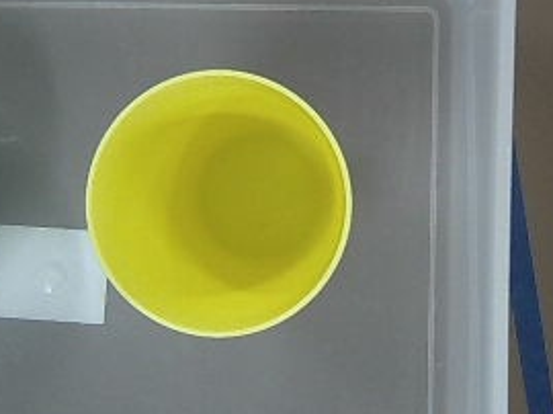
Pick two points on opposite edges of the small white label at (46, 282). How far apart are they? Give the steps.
True size: about 3.5 cm
Edge pixels: (44, 320), (51, 228)
Size in the image = sqrt((51 - 44)^2 + (320 - 228)^2) = 92 px
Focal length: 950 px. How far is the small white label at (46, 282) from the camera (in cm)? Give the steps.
Depth = focal length * true size / size in the image = 950 * 3.5 / 92 = 36.1 cm
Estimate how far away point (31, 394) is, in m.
0.358
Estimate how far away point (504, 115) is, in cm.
25.6
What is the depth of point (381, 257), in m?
0.354
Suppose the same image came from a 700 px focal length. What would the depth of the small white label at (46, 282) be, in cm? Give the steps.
Depth = focal length * true size / size in the image = 700 * 3.5 / 92 = 26.6 cm
